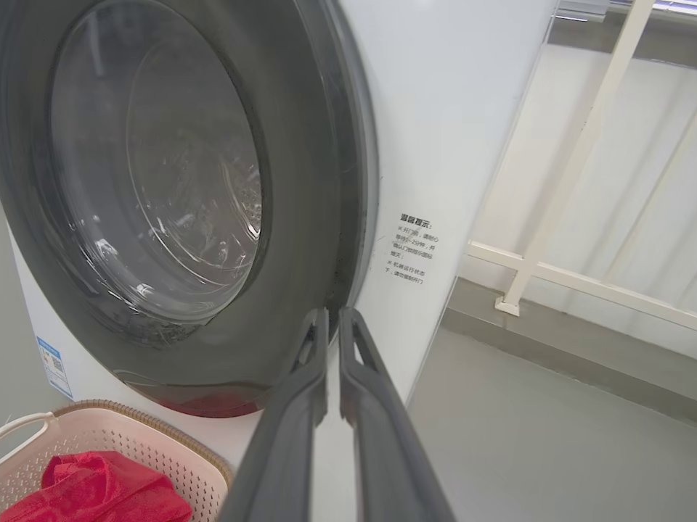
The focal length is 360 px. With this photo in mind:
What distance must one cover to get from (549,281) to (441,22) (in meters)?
1.141

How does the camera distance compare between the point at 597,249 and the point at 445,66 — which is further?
the point at 597,249

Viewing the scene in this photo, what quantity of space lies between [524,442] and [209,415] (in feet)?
2.281

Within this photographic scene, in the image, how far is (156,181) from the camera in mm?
402

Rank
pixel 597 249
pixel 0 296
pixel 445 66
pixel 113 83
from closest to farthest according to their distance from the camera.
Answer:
pixel 445 66
pixel 113 83
pixel 0 296
pixel 597 249

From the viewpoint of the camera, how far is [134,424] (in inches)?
17.85

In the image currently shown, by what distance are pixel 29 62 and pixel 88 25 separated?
3.30 inches

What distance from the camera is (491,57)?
212 millimetres

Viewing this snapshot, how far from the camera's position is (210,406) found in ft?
1.165

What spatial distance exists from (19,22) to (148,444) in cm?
49.8

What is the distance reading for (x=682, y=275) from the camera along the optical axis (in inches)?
39.87

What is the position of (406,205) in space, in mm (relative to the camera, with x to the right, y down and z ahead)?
(39, -37, 252)

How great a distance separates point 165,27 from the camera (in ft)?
1.020

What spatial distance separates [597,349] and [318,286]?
1.095m

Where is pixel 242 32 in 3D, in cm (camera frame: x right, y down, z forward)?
(-6.9, -14.7, 23.6)

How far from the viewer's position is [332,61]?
0.708 feet

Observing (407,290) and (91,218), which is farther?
(91,218)

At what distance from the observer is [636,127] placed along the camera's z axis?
0.976m

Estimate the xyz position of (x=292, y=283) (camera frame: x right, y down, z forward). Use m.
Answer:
(-0.043, 0.017, 0.274)

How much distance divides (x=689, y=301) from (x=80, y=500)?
1.403 metres

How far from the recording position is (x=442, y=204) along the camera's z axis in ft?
0.798

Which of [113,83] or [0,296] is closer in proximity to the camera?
[113,83]

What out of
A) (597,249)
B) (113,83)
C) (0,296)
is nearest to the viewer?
(113,83)
